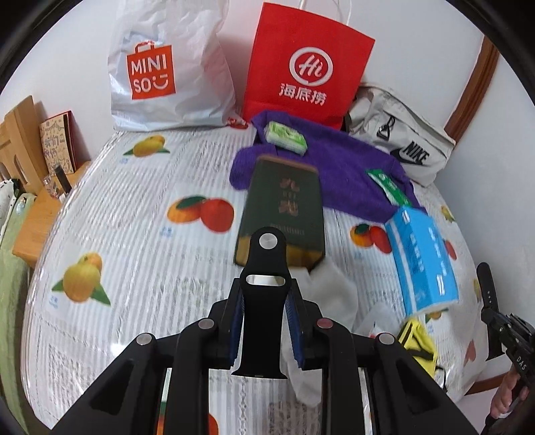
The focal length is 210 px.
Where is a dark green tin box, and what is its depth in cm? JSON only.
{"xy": [284, 207], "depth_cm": 19.0}
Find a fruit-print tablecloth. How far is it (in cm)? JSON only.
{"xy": [134, 234], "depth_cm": 20.7}
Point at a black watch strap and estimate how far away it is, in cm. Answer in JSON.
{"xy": [264, 321], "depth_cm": 10.6}
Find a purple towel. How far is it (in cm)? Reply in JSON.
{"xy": [334, 167], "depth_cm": 35.6}
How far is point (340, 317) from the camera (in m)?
0.191
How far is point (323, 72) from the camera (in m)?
0.298
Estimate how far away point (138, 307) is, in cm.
16.6
